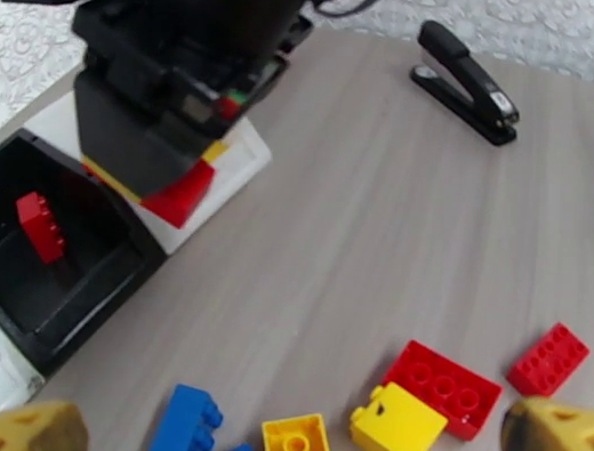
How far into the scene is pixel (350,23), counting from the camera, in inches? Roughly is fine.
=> 26
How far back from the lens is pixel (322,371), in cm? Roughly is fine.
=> 28
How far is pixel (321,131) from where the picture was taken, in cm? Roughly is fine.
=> 44
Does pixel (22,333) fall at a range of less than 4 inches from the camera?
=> No
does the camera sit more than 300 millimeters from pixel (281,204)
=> Yes
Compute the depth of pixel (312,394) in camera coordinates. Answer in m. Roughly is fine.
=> 0.27
